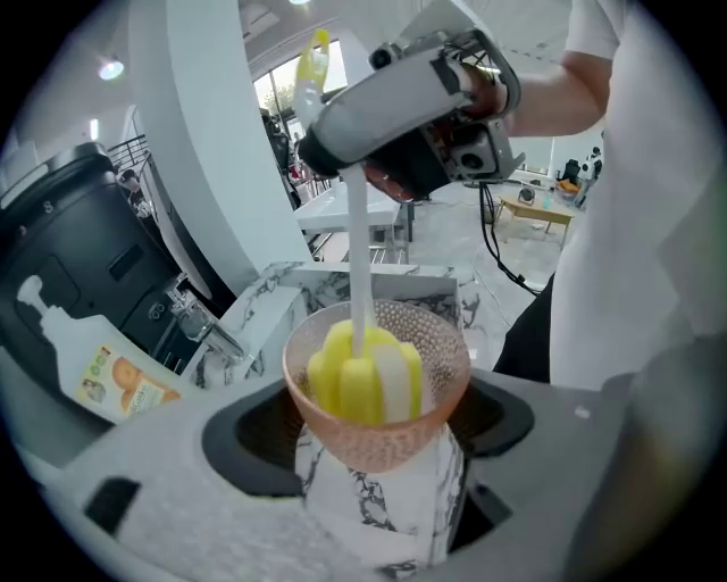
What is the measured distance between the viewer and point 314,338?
10.0 centimetres

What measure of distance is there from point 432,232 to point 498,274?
3.091 feet

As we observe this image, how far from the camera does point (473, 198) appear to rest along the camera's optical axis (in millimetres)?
2714

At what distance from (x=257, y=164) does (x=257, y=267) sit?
255 millimetres

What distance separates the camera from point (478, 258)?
1.524 metres

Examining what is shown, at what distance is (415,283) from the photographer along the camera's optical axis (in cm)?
29.6

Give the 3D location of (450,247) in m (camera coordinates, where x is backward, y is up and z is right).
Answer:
(-1.715, 0.438, 0.886)

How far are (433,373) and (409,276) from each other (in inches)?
8.12

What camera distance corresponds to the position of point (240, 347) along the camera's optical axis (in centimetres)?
25.6

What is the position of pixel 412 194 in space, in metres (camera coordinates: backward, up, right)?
(-0.128, 0.076, 0.037)

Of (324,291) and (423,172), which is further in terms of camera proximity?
(324,291)

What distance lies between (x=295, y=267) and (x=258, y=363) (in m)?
0.213

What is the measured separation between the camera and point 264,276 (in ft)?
1.211

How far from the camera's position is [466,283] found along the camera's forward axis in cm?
25.2

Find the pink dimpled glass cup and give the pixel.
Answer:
[377,446]

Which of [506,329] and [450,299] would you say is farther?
[506,329]

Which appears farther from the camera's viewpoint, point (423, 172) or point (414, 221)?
point (414, 221)

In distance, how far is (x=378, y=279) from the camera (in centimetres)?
31.3
